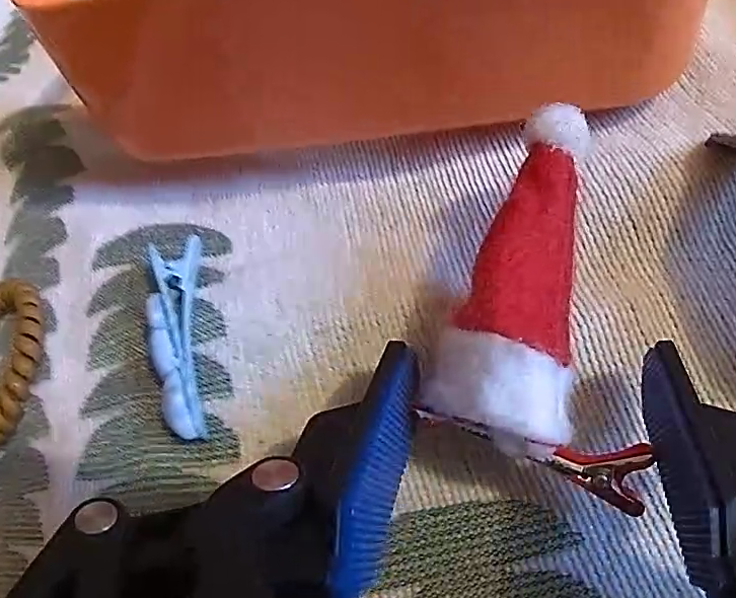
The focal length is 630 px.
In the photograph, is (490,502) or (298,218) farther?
(298,218)

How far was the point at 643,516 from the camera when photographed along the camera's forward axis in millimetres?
112

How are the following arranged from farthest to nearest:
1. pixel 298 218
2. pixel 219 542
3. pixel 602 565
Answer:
pixel 298 218 → pixel 602 565 → pixel 219 542

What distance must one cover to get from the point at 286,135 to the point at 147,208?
5.7 centimetres

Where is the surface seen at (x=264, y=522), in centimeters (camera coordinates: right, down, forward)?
(-1.4, 2.8, 7.6)

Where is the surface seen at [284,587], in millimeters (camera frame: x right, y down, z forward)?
(-12, 34, 69)

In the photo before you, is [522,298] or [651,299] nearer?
[522,298]

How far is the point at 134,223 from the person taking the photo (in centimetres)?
19.0

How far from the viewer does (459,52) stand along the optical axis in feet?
0.44

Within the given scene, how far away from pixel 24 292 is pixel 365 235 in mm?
115

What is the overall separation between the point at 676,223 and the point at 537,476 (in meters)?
0.07

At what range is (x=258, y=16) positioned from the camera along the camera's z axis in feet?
0.41

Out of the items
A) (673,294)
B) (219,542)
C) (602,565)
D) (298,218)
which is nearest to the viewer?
(219,542)

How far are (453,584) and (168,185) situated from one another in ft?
0.47

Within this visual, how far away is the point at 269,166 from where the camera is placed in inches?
7.39

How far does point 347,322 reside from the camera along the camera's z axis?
0.15 meters

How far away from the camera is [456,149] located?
6.71 inches

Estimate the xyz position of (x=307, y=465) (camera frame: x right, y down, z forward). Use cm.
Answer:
(-0.9, 2.4, 8.8)

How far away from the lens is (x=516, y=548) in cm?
11.5

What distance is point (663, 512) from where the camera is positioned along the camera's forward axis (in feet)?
0.36

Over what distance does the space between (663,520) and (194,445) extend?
10.2 cm

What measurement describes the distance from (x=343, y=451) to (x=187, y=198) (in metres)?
0.13
